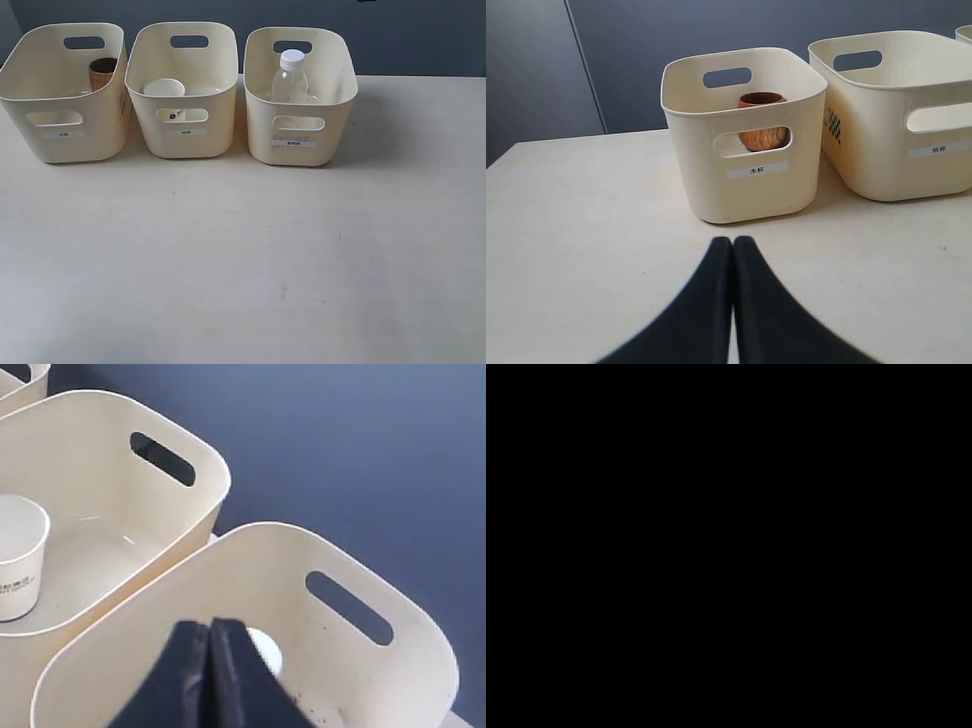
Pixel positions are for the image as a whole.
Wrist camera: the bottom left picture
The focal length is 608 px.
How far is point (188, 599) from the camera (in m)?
0.43
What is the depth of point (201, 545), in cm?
45.3
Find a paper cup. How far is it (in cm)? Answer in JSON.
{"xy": [0, 555], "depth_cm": 47.6}
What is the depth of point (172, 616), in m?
0.42
